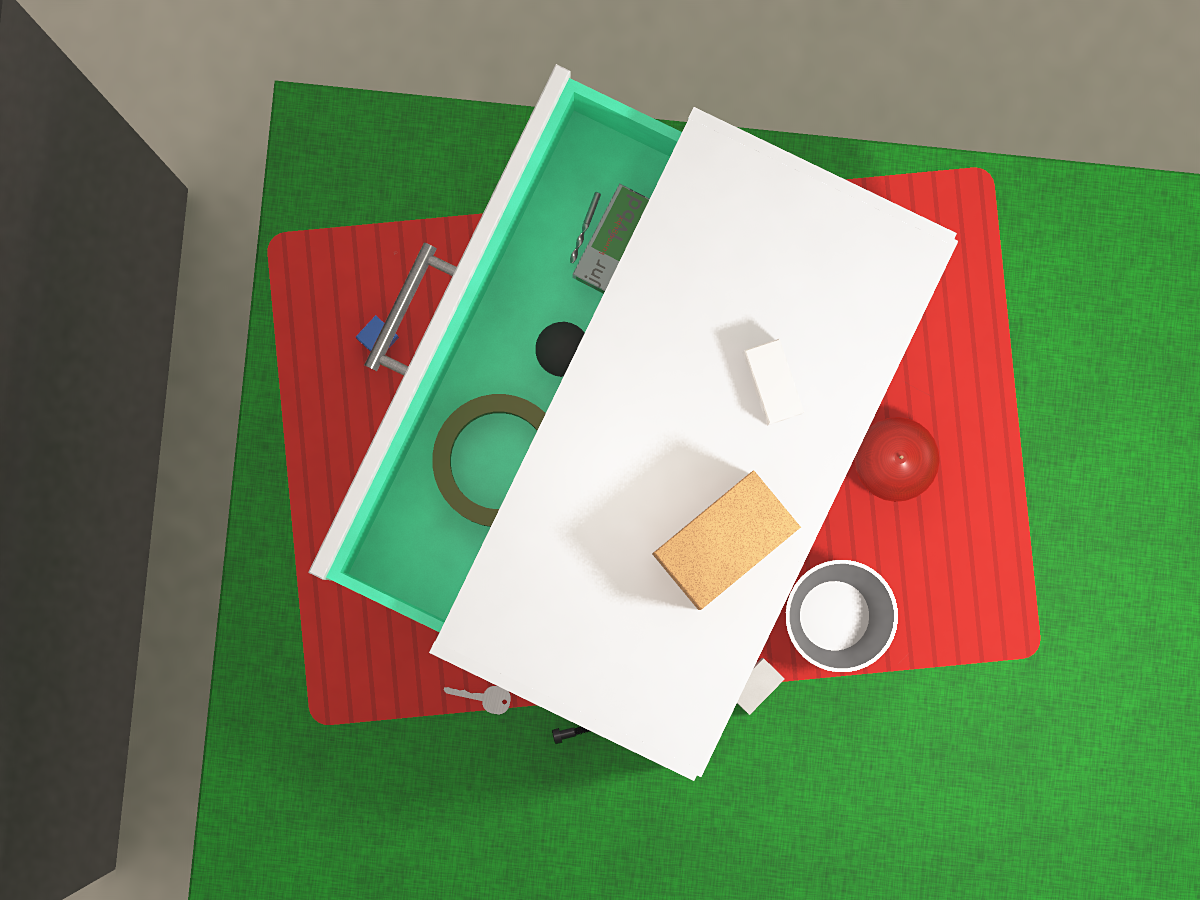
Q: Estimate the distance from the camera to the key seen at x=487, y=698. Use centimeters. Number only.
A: 275
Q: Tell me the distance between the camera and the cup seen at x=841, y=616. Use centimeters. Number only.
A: 275
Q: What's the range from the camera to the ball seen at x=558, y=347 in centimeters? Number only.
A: 258
